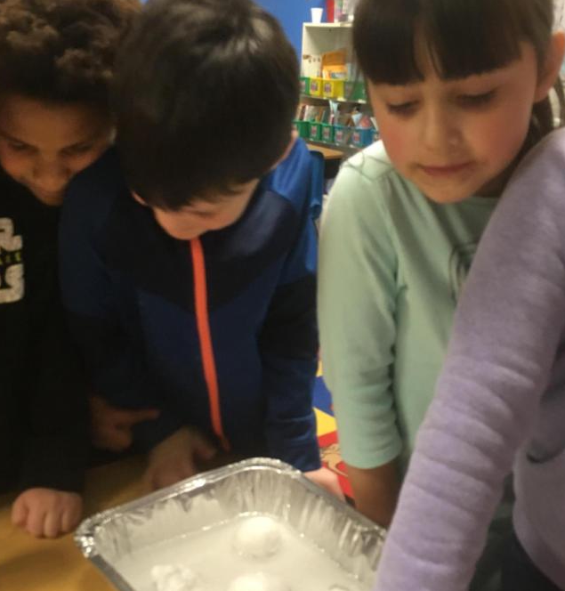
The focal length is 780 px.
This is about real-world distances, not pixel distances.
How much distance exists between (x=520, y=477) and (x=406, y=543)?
17 cm

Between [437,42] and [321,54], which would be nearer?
[437,42]

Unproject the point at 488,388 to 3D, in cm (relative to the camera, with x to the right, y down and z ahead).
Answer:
(13, 6, 51)

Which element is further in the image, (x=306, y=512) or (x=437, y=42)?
(x=306, y=512)

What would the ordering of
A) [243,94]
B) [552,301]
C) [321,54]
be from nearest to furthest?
1. [552,301]
2. [243,94]
3. [321,54]

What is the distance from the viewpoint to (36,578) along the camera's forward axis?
79cm

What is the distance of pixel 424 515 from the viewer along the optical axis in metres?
0.52

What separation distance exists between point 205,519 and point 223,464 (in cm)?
15

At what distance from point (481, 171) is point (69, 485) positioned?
594 millimetres

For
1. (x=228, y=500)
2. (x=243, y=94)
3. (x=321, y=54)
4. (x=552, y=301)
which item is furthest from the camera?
(x=321, y=54)

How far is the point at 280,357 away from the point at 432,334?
0.32 meters

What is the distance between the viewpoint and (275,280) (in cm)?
99

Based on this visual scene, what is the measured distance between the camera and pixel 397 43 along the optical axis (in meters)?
0.60

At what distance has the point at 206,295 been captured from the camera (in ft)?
3.14

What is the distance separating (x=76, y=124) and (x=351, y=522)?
52cm

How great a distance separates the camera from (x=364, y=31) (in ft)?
2.04

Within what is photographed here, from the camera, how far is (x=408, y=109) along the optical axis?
25.0 inches

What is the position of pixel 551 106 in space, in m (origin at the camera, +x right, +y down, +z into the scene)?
(0.23, -0.16, 0.68)

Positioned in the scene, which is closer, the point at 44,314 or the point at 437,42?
the point at 437,42

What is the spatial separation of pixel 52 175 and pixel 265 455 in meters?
0.47

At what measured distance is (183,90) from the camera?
752 mm

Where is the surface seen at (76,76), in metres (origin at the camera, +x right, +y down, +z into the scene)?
(-0.22, -0.23, 0.82)

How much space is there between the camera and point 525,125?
2.08 feet
